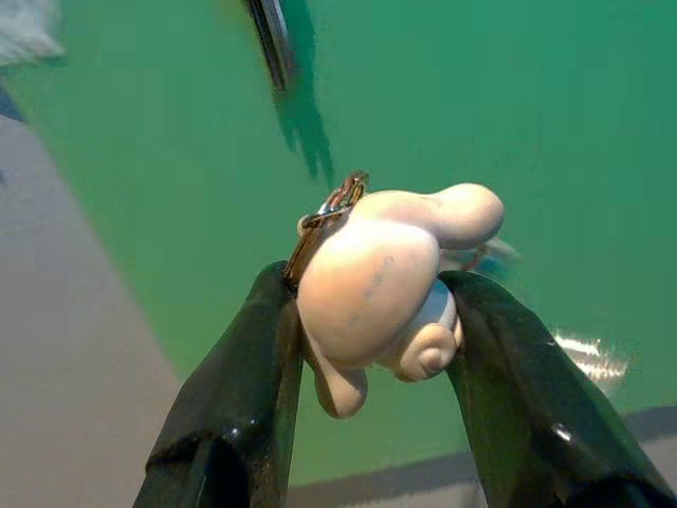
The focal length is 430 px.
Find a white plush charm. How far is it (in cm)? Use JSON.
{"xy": [374, 304], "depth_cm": 7.5}
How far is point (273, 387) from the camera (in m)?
0.063
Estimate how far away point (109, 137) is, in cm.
15.1
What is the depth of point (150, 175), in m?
0.160
